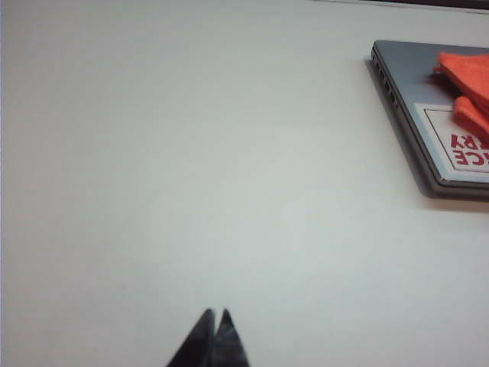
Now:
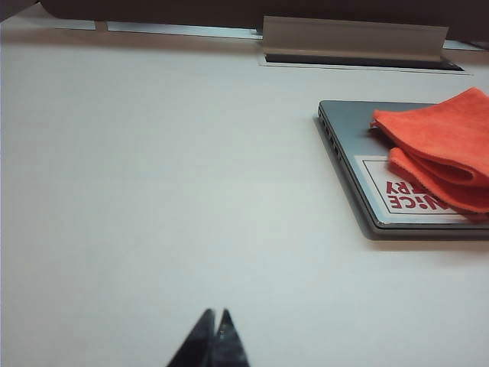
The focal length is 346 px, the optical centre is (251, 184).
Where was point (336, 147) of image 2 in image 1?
[392, 94]
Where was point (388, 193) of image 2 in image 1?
[453, 147]
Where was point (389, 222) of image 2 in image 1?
[454, 179]
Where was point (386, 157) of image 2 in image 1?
[451, 107]
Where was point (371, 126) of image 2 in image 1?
[435, 71]
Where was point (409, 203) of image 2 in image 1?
[477, 160]
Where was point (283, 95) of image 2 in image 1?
[332, 34]
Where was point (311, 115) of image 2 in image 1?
[362, 57]
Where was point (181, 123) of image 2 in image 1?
[220, 63]
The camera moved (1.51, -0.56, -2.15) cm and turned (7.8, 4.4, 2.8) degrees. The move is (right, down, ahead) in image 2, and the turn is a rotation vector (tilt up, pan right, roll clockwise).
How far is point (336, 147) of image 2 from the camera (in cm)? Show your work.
Match in image 1: (392, 94)
Lens distortion: small
With the camera's turn undone = (392, 94) rotated by (-7.8, -4.4, -2.8) degrees = (356, 139)
Parallax in x = 356 - 336 = 20 px
Pixels from centre = 356 - 251 = 105 px
Depth = (focal length · move right - pixels from centre · move ahead) / parallax = (346 · 1.51 - 105 · (-2.15)) / 20 = (522.46 - (-225.75)) / 20 = 748.21 / 20 = 37.4 cm
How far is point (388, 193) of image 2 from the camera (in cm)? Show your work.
Match in image 1: (453, 147)
Lens distortion: small
With the camera's turn undone = (453, 147) rotated by (-7.8, -4.4, -2.8) degrees = (417, 186)
Parallax in x = 417 - 388 = 29 px
Pixels from centre = 417 - 251 = 166 px
Depth = (focal length · move right - pixels from centre · move ahead) / parallax = (346 · 1.51 - 166 · (-2.15)) / 29 = (522.46 - (-356.9)) / 29 = 879.36 / 29 = 30.3 cm
